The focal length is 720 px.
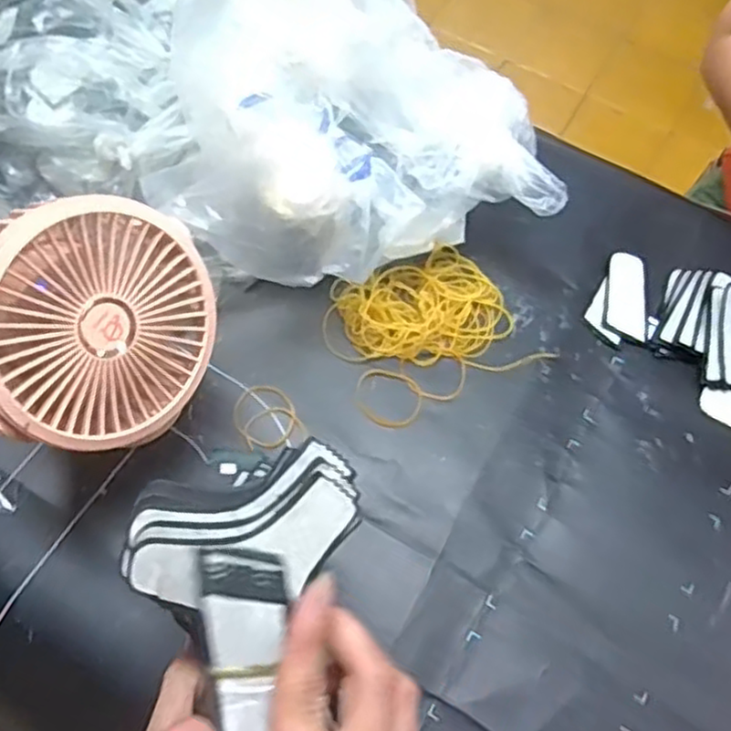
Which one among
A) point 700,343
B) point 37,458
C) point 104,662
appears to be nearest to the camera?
point 104,662

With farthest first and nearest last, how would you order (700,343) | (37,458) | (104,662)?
(700,343) > (37,458) > (104,662)

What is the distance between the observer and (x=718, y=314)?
50.5cm

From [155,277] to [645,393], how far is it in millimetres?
329

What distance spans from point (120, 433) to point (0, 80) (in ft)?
0.864

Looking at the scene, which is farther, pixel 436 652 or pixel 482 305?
pixel 482 305

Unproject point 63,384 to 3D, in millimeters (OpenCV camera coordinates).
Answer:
(-151, 10, 351)

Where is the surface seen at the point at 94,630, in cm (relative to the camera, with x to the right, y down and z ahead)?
(-15.8, 15.4, 40.6)

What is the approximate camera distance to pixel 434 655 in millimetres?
411

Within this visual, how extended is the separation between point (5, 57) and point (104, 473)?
28.2 centimetres

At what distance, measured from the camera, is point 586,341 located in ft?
1.663

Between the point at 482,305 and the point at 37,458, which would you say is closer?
the point at 37,458

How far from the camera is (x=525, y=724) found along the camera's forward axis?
1.317 ft

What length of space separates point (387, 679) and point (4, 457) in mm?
303

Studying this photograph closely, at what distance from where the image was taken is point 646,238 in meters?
0.545

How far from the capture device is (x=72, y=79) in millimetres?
467

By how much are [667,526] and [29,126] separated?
1.583ft

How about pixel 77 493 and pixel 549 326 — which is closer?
pixel 77 493

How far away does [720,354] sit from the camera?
49.7cm

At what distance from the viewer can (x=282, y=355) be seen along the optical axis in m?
0.496

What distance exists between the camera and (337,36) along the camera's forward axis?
0.450 meters

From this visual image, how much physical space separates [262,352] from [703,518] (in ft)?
1.001

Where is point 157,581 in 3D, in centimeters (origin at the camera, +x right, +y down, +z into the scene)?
(-8.7, 9.1, 29.4)
